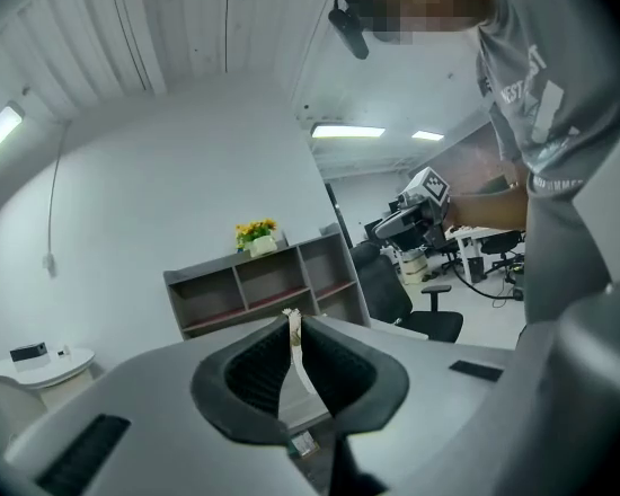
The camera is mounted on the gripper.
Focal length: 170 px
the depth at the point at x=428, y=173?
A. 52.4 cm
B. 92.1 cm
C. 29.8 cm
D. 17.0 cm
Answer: C
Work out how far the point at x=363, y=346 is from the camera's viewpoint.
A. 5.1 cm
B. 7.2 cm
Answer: B
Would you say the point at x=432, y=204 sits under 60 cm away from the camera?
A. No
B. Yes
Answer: B
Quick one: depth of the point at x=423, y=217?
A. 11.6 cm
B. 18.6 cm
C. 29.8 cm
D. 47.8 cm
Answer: C
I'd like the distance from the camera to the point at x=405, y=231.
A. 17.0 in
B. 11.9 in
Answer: B
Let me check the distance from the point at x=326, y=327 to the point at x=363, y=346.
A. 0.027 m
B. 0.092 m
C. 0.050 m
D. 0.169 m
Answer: A
